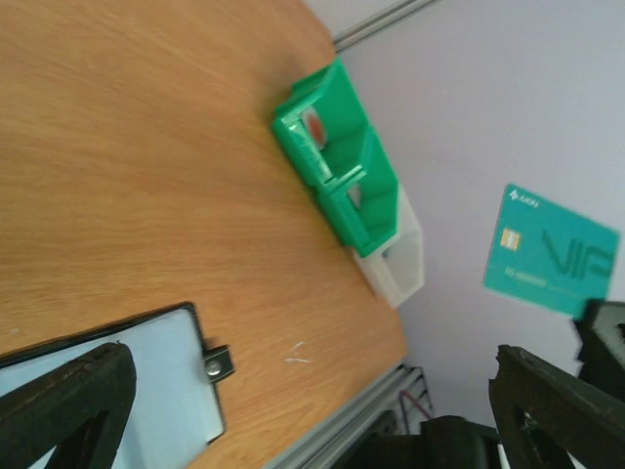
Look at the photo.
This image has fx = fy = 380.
**Question:** The green compartment tray at x=353, y=165 or the teal VIP card: which one is nearer the fingertips?
**Answer:** the teal VIP card

